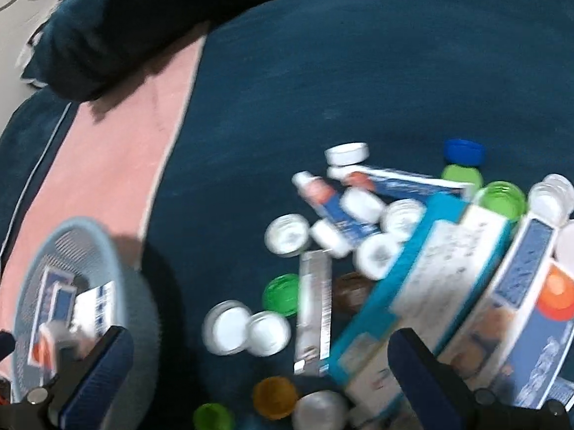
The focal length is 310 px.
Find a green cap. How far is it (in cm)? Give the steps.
Position in the image: (281, 294)
Edges: (279, 314), (281, 276)
Span in pixels = √((281 − 279)² + (314 − 276)²) = 38 px
Actual span ≈ 2.7 cm
Depth = focal length × actual span / span in pixels = 310 × 2.7 / 38 = 22.0 cm
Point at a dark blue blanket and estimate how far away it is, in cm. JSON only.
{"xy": [399, 66], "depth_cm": 22.6}
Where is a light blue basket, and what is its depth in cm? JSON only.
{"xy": [80, 247], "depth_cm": 29.1}
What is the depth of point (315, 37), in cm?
29.4
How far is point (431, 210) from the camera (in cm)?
15.4
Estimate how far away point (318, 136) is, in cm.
24.9
